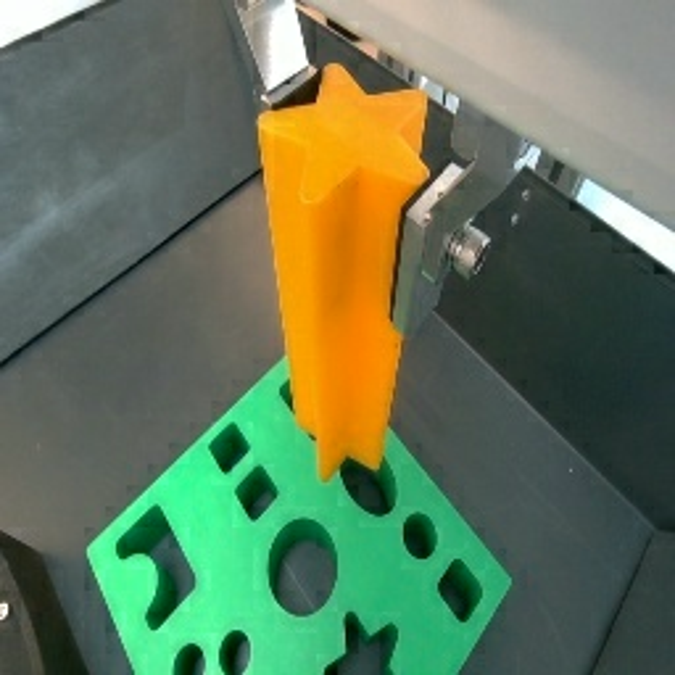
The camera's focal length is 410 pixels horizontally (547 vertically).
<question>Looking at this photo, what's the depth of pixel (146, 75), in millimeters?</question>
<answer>455 mm</answer>
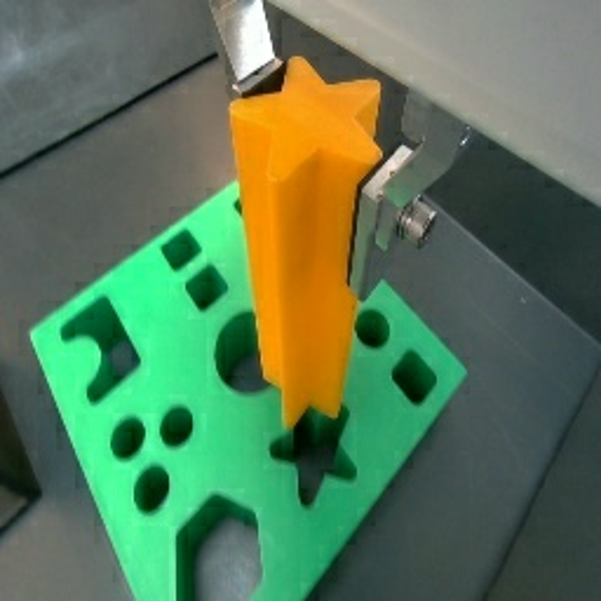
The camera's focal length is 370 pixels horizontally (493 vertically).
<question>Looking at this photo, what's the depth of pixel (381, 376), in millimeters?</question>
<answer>258 mm</answer>
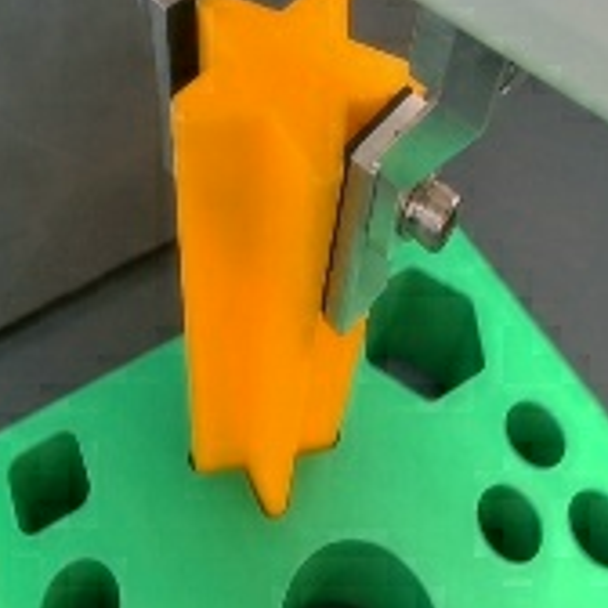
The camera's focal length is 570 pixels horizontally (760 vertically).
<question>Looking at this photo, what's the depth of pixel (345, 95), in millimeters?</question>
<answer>121 mm</answer>
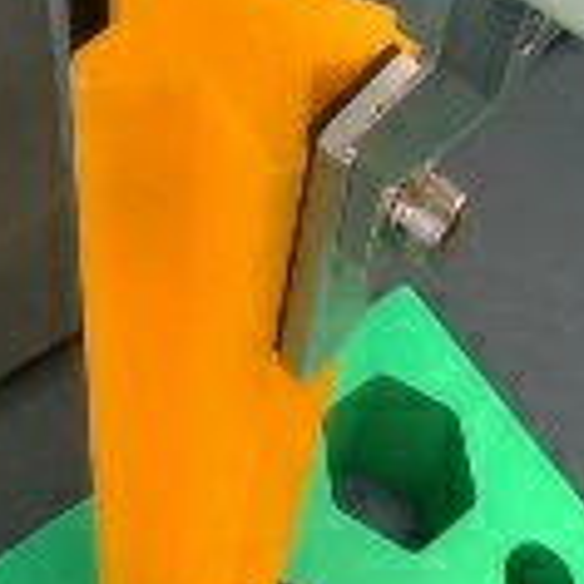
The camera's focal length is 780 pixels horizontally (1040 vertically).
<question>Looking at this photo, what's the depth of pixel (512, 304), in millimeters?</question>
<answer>386 mm</answer>
